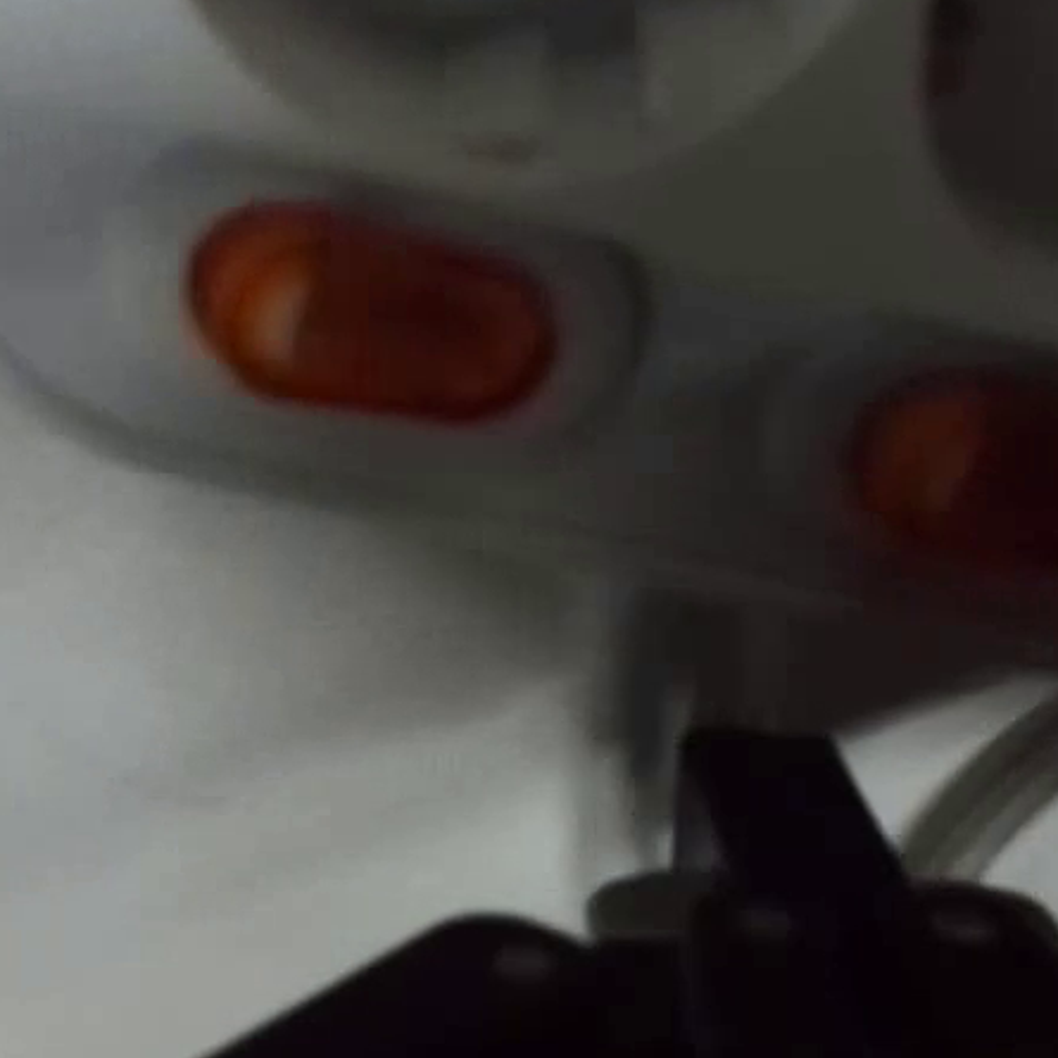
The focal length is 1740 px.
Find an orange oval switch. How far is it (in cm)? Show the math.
Position in the image: (372, 315)
Edge pixels: (347, 411), (394, 222)
Size in the image = sqrt((394 - 347)**2 + (411 - 222)**2) = 195 px
Physical size ~ 1.3 cm
Depth = focal length * physical size / size in the image = 1740 * 1.3 / 195 = 11.6 cm
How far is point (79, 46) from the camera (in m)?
0.104
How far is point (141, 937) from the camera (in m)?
0.190
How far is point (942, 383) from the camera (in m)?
0.114
